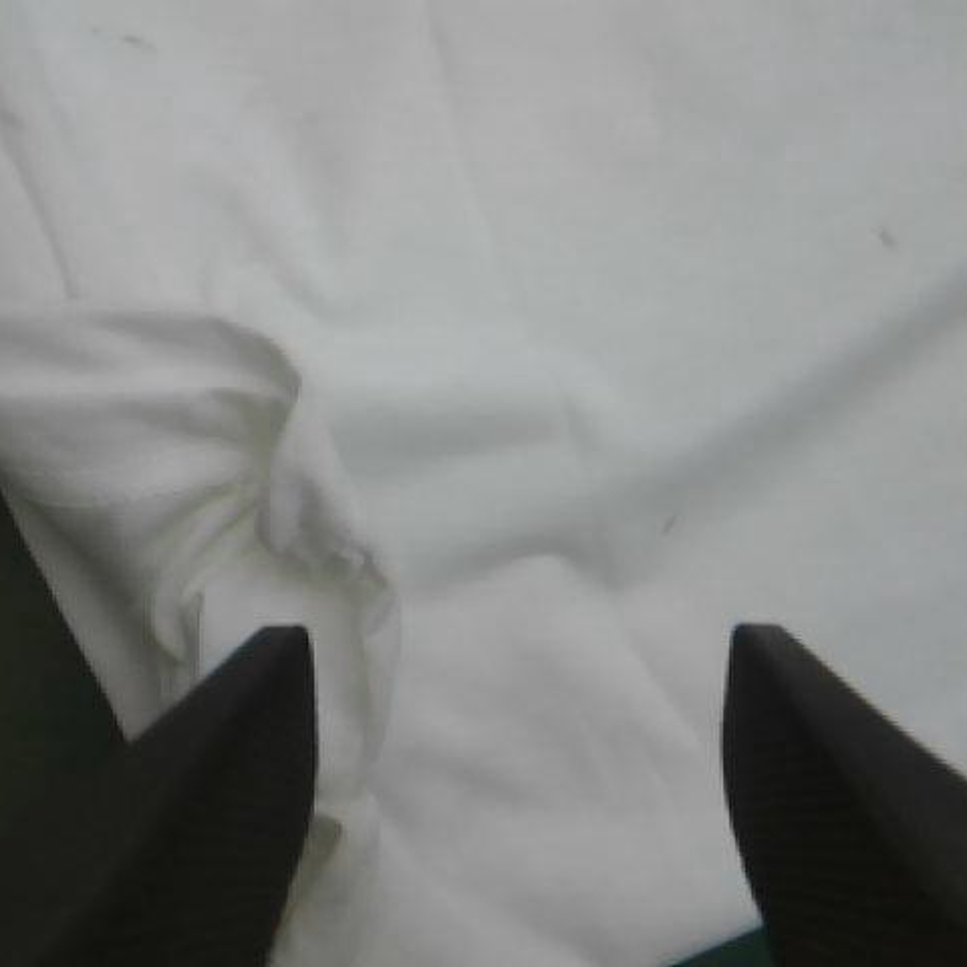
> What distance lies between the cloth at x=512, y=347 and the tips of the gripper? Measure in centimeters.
10.2 centimetres
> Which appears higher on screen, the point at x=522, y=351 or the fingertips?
the point at x=522, y=351
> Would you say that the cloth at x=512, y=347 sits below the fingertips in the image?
no
